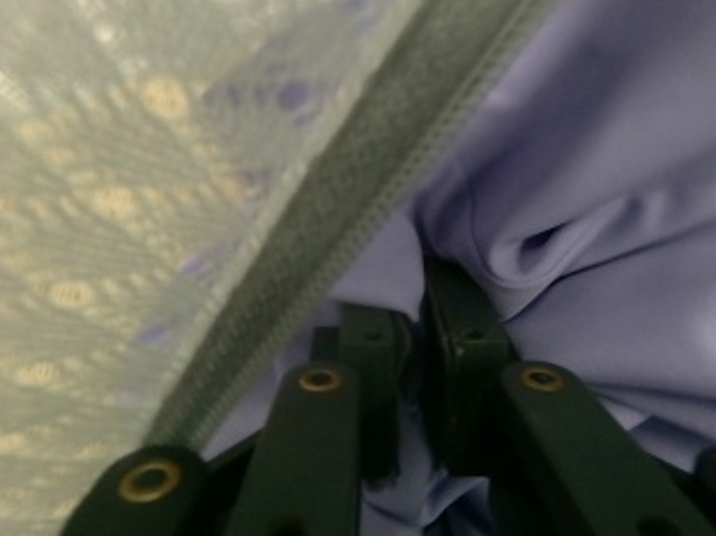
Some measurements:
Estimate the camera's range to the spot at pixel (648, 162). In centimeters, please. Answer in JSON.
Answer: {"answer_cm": 8.5}
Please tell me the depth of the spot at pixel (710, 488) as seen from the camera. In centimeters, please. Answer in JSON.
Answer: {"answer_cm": 5.4}
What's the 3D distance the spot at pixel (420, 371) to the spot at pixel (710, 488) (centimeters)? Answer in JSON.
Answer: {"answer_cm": 4.5}
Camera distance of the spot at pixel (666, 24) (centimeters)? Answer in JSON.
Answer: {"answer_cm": 8.2}
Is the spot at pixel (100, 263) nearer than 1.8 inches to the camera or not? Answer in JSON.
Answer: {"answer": false}
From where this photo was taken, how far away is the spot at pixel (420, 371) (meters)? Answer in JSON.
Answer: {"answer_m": 0.089}
